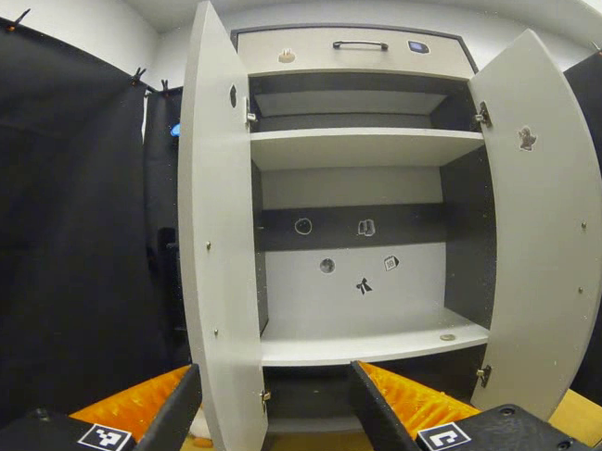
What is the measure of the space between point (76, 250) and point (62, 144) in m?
0.386

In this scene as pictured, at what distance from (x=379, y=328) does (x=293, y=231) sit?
33.9 centimetres

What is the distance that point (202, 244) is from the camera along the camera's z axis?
259 mm

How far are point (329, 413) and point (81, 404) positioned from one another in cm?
81.4

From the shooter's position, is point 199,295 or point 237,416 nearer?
point 199,295

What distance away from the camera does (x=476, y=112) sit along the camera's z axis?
0.496 meters

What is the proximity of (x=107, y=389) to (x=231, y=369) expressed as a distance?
0.859 m

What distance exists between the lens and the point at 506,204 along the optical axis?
0.448 meters

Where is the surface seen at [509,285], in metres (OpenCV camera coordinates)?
(0.379, 0.116, 0.434)

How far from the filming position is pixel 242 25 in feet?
4.901

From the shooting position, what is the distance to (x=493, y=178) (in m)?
0.486

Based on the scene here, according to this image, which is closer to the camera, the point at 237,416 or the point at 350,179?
the point at 237,416

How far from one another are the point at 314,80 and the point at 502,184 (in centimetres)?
42.6

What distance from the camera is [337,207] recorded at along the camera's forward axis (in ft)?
2.455

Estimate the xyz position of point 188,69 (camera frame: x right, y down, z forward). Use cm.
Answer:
(-10.9, -18.0, 24.9)

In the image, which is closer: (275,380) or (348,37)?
(348,37)

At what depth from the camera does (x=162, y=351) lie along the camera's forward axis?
1.038m

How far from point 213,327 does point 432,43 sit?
70.8 centimetres

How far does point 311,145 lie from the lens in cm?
55.2

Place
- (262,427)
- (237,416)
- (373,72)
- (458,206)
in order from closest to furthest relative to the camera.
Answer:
(237,416), (262,427), (373,72), (458,206)

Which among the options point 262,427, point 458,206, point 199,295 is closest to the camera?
point 199,295

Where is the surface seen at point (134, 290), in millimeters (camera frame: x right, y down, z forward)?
(-606, 264, 951)

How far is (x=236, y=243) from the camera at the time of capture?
377mm
